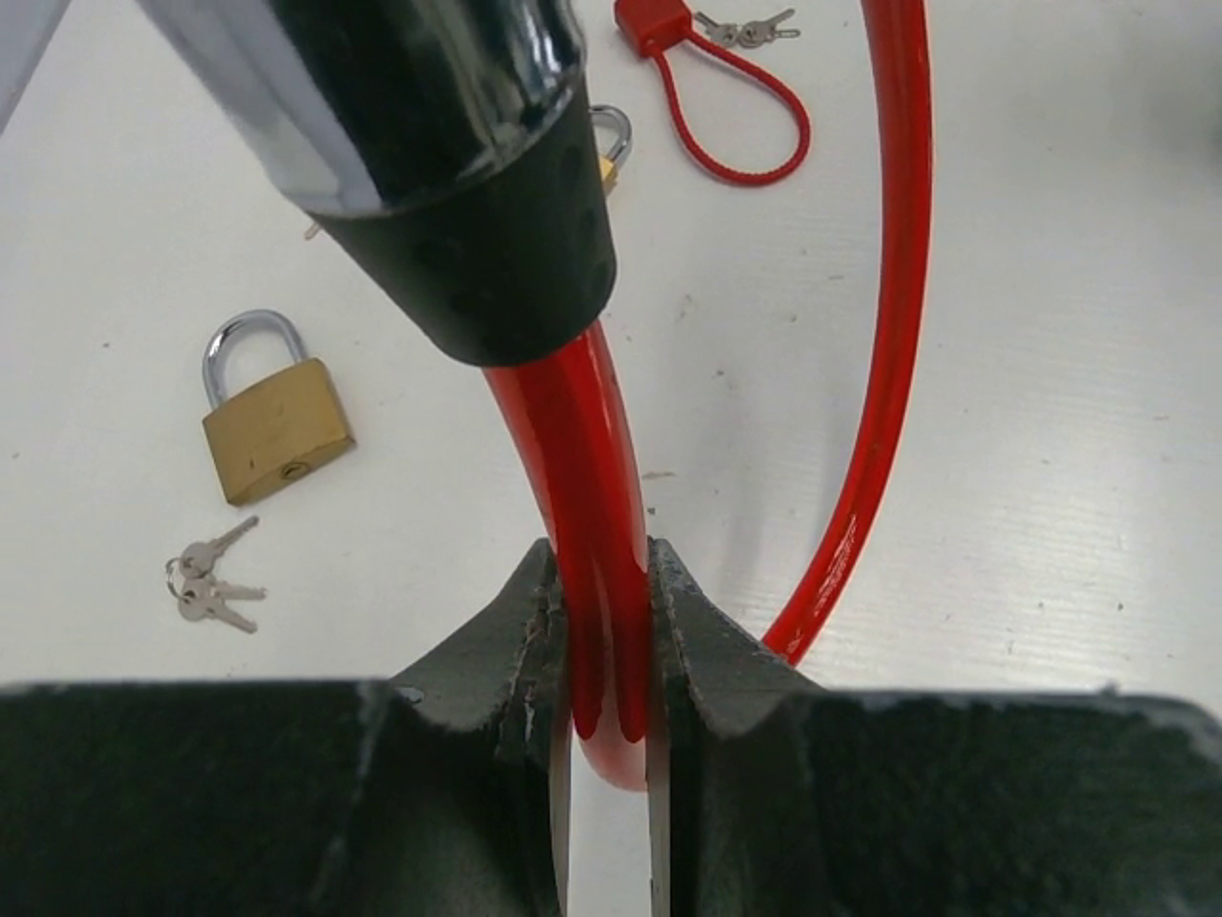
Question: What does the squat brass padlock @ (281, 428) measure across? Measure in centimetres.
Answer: The real width of the squat brass padlock @ (281, 428) is roughly 6.8 centimeters.

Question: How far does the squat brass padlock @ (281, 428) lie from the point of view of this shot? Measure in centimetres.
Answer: The image puts the squat brass padlock @ (281, 428) at a depth of 35.9 centimeters.

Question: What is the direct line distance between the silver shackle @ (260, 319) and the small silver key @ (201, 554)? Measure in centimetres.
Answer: Going straight from the silver shackle @ (260, 319) to the small silver key @ (201, 554) covers 12.5 centimeters.

